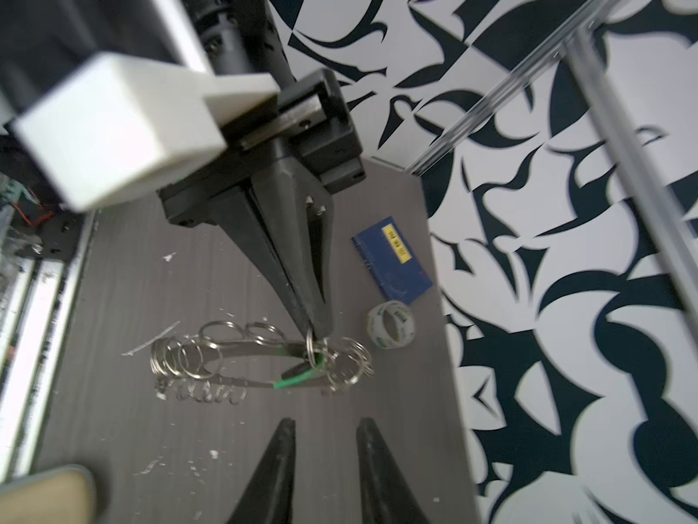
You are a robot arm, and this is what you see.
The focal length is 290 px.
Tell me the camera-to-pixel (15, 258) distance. 13.7 inches.
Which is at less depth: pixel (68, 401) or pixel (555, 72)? Pixel (68, 401).
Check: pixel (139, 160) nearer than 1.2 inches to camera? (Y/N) N.
